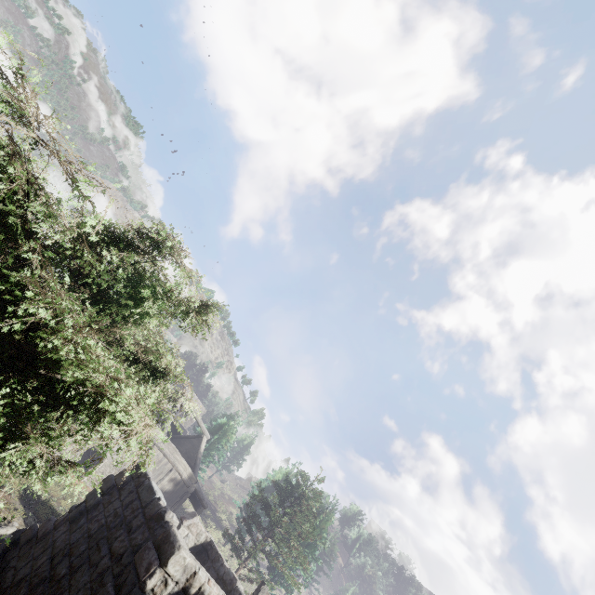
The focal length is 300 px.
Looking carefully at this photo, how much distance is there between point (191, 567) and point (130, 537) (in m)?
1.69

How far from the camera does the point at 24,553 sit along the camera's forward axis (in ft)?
25.3

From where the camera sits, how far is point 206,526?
34062 millimetres

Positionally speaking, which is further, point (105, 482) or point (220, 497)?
point (220, 497)

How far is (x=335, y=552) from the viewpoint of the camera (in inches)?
1706

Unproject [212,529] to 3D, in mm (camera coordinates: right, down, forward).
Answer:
(-9695, 26436, 33906)

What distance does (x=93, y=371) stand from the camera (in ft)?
12.4

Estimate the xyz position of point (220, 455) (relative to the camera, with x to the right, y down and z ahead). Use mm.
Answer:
(-8935, 18357, 34656)

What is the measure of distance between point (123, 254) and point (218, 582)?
475 inches

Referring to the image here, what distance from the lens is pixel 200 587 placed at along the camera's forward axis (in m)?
6.29

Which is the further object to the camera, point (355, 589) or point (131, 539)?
point (355, 589)

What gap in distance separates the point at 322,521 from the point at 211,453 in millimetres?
13839

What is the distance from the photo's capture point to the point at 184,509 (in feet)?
104

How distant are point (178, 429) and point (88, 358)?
3.60 meters

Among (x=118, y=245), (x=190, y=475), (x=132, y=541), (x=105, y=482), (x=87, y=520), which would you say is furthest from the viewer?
(x=190, y=475)

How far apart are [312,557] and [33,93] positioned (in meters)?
33.3

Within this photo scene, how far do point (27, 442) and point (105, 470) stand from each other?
20302mm

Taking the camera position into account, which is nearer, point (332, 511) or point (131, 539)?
point (131, 539)

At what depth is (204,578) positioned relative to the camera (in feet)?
20.9

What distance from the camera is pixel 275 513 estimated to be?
2120cm

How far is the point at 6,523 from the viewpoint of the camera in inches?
423

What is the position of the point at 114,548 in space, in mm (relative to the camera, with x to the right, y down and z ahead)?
(-4097, 5619, 6672)

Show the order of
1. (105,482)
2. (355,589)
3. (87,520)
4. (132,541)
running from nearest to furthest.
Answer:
(132,541) → (87,520) → (105,482) → (355,589)
